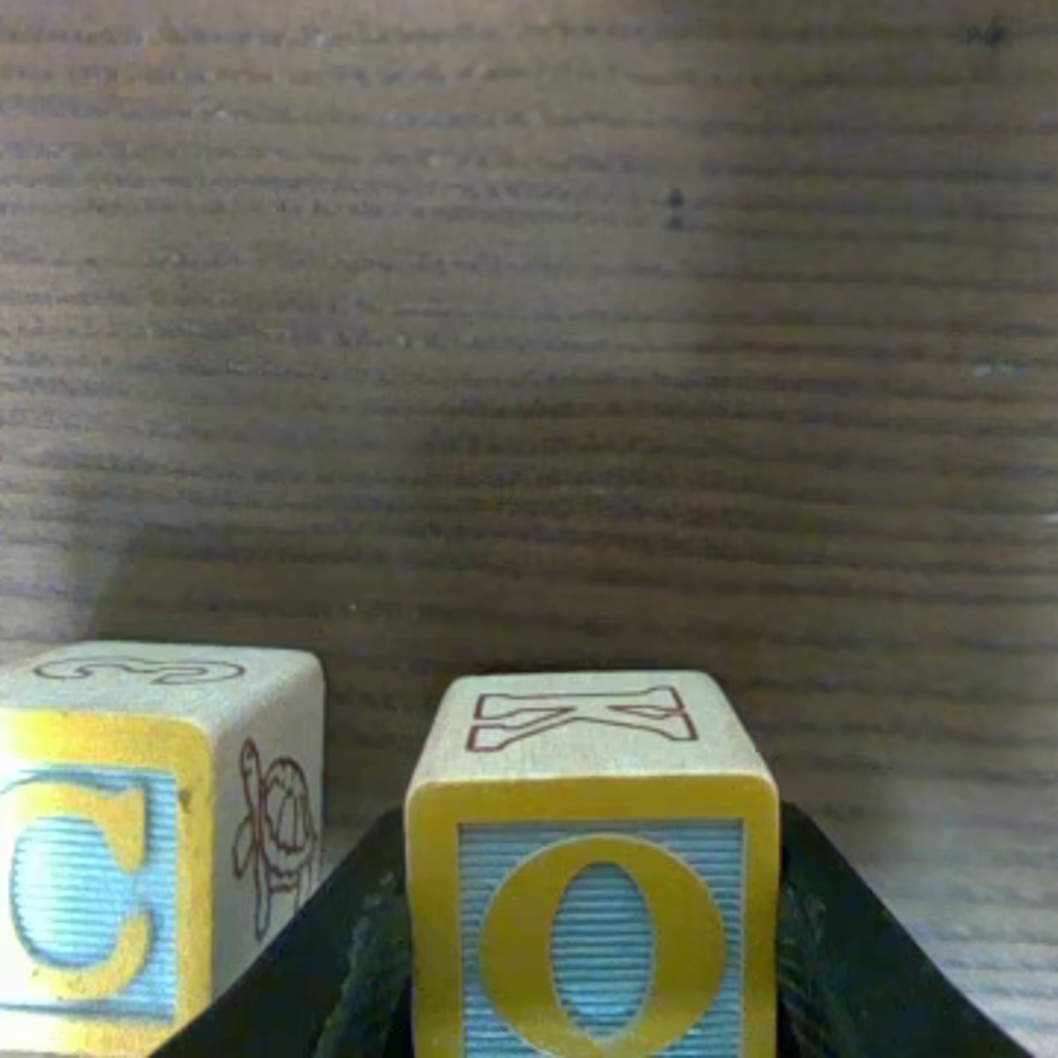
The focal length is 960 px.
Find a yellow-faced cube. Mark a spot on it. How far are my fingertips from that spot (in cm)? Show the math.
Where the fingertips would meet: pixel (564, 869), depth ~ 9.5 cm
Yellow-faced cube: pixel (589, 809), depth ~ 7.4 cm
Forward = object depth - fingertip depth = 7.4 - 9.5 = -2.1 cm
Right of the fingertips ~ 0.2 cm
Down from the fingertips ~ -1.2 cm
Distance = sqrt(forward**2 + right**2 + down**2) = sqrt((-2.1)**2 + 0.2**2 + (-1.2)**2) = 2.4 cm
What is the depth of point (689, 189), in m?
0.10
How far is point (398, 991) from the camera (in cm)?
7.7
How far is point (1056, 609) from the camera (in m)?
0.10
